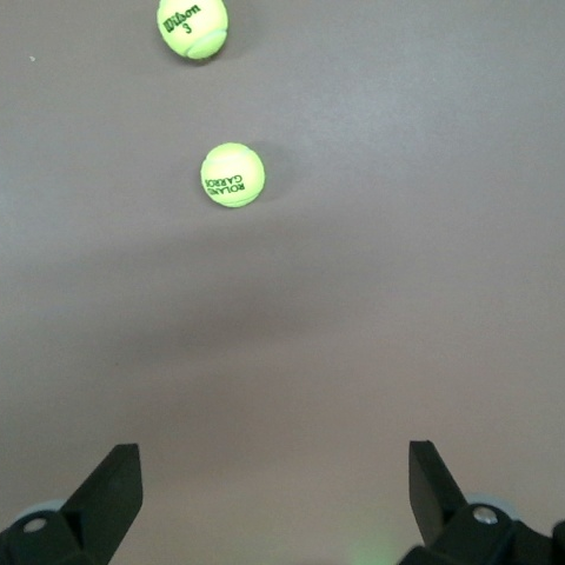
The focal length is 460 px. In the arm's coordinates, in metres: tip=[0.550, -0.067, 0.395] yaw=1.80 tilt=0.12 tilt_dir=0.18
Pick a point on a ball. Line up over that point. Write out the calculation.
Ball: pixel (193, 26)
Going straight down, the gripper lands at: (294, 255)
Offset right in the picture ≈ -0.093 m
Offset up in the picture ≈ 0.236 m
Picture right, in the arm's axes = (cos(yaw), sin(yaw)) = (cos(1.80), sin(1.80)) = (-0.227, 0.974)
Picture up, in the arm's axes = (-sin(yaw), cos(yaw)) = (-0.974, -0.227)
Move = offset right * picture right + offset up * picture up = -0.093 * (-0.227, 0.974) + 0.236 * (-0.974, -0.227) = (-0.209, -0.144) m
New position = tip + move = (0.550, -0.067) + (-0.209, -0.144) = (0.341, -0.211) m
Length of the move = sqrt((-0.209)^2 + (-0.144)^2) = 0.254 m
Lined up to begin with (within 0.02 m)? 0.254 >= 0.02, so no
